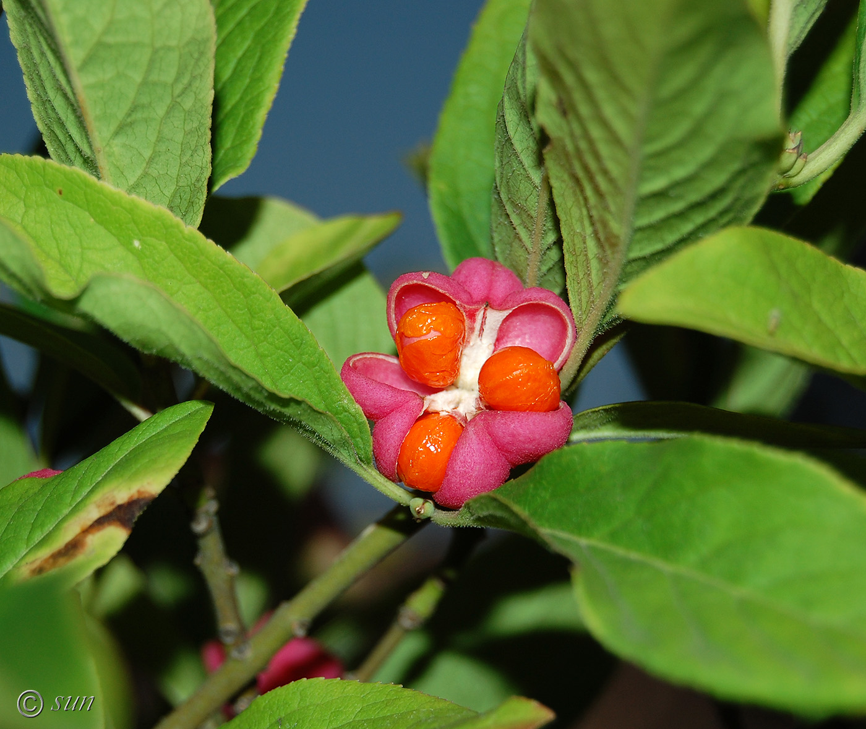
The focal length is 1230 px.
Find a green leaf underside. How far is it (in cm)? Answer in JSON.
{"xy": [524, 185], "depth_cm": 10.0}
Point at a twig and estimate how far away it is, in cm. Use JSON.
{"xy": [218, 573], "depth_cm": 11.4}
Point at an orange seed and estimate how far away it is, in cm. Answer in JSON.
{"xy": [431, 342], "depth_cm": 9.6}
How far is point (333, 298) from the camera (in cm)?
13.3
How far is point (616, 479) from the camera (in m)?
0.085
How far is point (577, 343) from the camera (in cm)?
9.7
